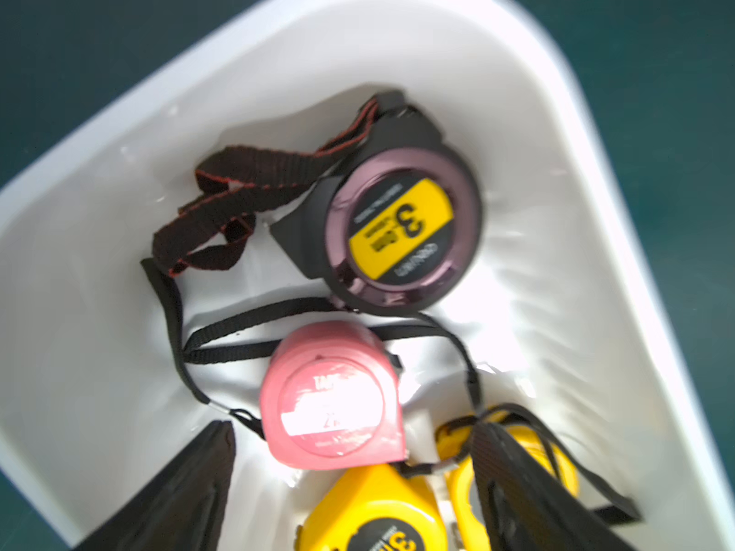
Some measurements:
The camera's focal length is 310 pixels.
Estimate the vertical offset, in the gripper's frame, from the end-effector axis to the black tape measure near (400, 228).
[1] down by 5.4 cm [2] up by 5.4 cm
2
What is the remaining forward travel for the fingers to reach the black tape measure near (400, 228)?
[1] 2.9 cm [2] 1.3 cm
1
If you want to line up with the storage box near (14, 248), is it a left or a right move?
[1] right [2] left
2
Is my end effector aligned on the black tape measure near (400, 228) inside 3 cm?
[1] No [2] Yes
1
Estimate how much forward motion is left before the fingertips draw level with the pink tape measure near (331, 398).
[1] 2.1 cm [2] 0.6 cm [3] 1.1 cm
1
